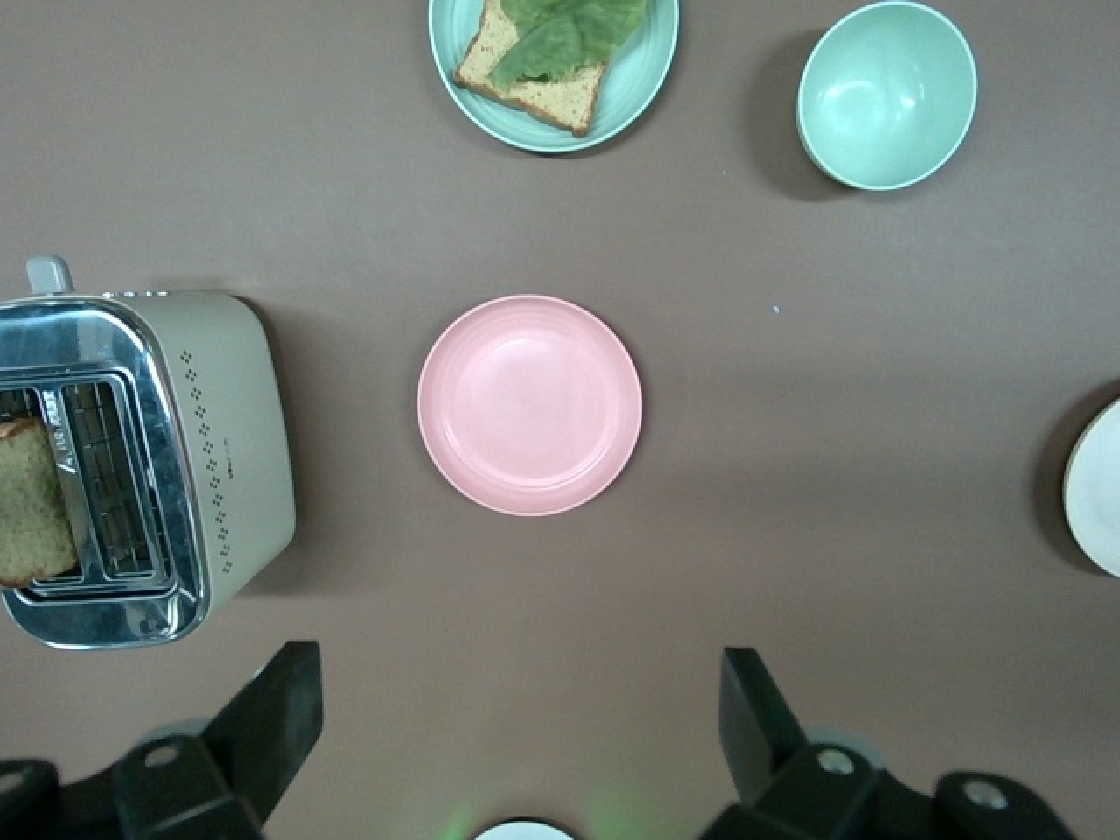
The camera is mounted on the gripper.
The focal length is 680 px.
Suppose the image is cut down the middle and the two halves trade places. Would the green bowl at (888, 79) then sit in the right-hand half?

no

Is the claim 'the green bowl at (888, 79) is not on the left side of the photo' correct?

yes

